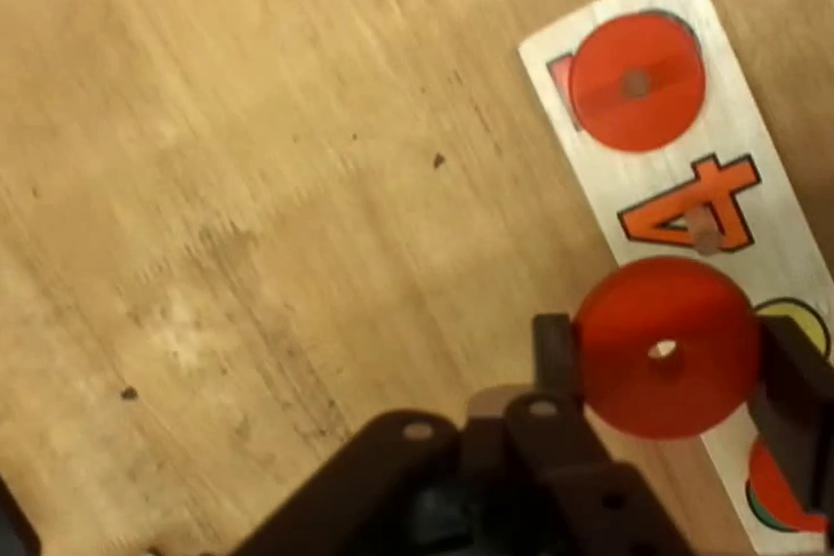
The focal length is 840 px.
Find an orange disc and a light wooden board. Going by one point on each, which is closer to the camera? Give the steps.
Orange disc: at (665, 320), depth ≈ 16.1 cm
Light wooden board: at (777, 265), depth ≈ 25.0 cm
Compare the depths: 16.1 < 25.0
Answer: orange disc
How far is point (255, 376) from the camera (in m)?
0.290
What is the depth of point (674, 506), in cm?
27.4
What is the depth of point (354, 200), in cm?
27.0
